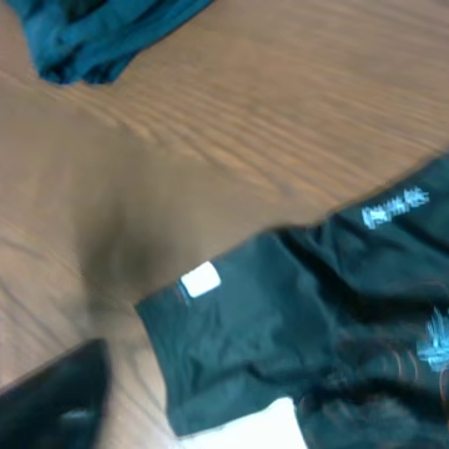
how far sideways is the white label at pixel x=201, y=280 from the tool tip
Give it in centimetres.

left by 8.4 cm

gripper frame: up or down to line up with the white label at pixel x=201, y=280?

down

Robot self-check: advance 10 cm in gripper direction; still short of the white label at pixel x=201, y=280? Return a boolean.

true

